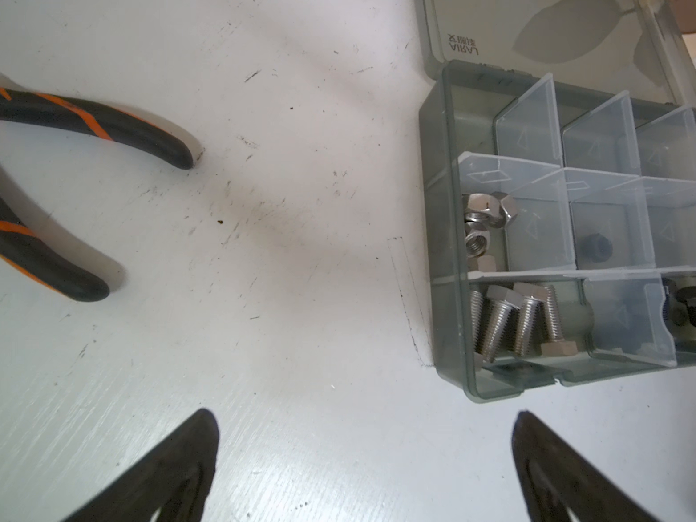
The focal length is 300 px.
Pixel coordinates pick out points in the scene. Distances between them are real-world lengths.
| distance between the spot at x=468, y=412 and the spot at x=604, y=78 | 326 mm |
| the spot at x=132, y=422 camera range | 167 mm |
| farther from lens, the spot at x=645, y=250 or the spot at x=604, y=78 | the spot at x=604, y=78 |
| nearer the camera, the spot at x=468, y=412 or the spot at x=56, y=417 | the spot at x=56, y=417 |
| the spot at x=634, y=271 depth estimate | 189 mm |
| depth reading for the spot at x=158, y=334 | 175 mm |
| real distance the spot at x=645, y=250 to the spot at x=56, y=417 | 365 mm |
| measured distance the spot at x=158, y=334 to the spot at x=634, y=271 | 301 mm |
